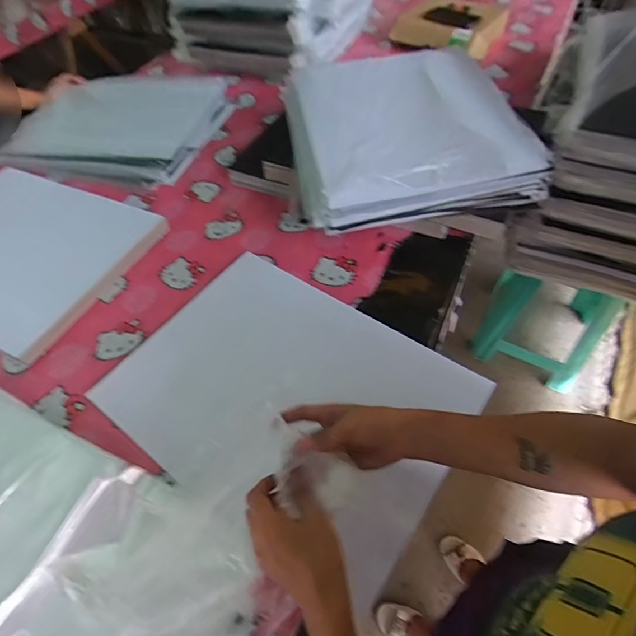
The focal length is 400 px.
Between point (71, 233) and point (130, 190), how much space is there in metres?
0.181

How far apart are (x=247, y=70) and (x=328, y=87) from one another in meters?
0.540

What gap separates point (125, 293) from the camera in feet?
2.626

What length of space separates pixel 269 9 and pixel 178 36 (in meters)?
0.408

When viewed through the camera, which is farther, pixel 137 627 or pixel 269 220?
pixel 269 220

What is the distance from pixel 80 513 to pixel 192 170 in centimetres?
79.1

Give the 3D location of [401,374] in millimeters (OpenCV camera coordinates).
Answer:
(136, 92, 652)

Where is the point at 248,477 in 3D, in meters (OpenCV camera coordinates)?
(-0.096, 0.221, 0.556)

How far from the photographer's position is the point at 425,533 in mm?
1286

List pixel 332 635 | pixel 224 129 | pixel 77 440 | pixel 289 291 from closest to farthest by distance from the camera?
pixel 332 635, pixel 77 440, pixel 289 291, pixel 224 129

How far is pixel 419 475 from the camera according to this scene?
1.740ft

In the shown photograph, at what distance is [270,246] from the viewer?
0.838 m

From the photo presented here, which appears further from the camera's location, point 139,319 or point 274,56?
point 274,56

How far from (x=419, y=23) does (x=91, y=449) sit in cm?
148.6

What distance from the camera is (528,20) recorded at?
4.977ft

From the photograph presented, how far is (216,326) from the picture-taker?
26.78 inches

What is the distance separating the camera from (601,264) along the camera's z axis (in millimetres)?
1070

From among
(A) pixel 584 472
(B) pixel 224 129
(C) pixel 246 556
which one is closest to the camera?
(A) pixel 584 472

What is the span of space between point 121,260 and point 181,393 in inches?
14.47

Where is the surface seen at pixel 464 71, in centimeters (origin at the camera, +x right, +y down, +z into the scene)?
(33.9, -56.8, 92.6)

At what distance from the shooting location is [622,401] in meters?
1.279

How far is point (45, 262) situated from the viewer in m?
0.832

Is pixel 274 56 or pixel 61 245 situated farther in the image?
pixel 274 56
